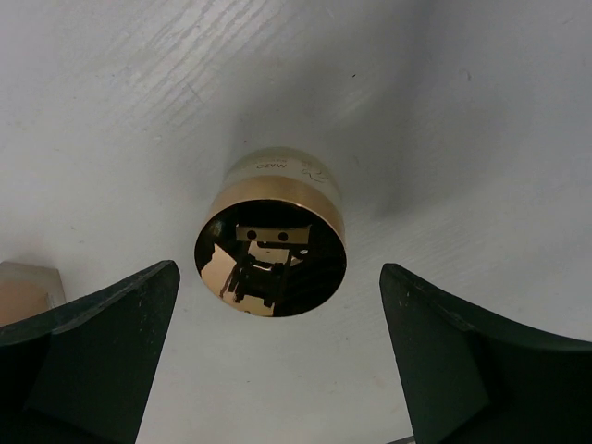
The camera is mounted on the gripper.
**Which has the lower depth value, the surface at (320, 300) or the surface at (19, 239)?**
The surface at (320, 300)

**Which object lies further away from the lens, the tan round compact @ (270, 245) or the surface at (479, 177)?**
The surface at (479, 177)

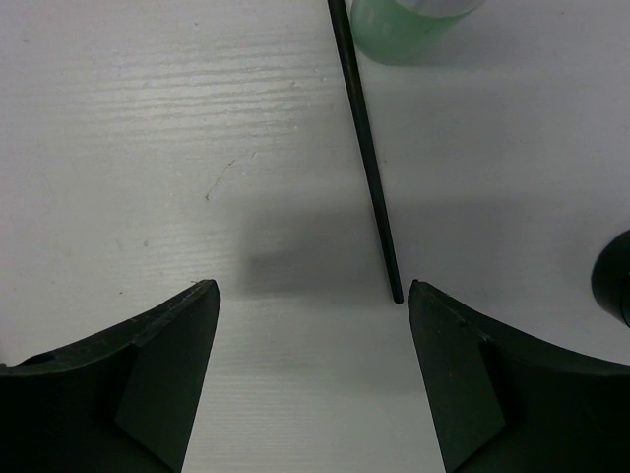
**Which has the lower depth value, the matte white worktop @ (149, 118) or the surface at (120, 426)?**
The surface at (120, 426)

**Which object lies further away from the lens, the translucent green bottle @ (409, 24) or the surface at (60, 146)?**
The surface at (60, 146)

